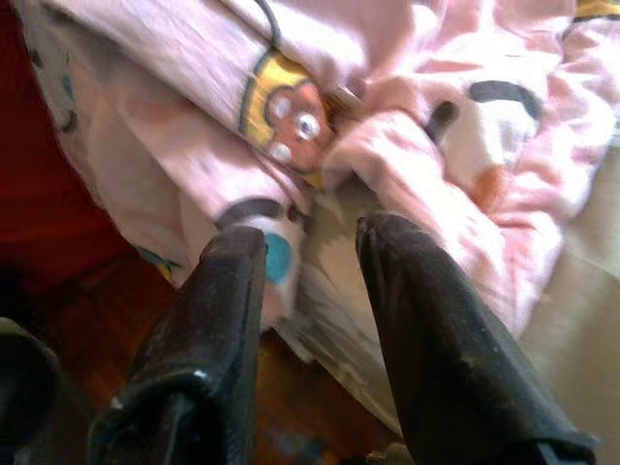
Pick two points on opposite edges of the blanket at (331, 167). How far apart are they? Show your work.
Real size ~ 31.2 cm
Endpoints: (86, 167), (597, 167)
Size in pixels = 597 - 86 = 511 px
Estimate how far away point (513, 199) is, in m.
0.186
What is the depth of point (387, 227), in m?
0.092
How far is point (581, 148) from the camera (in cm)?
20.2
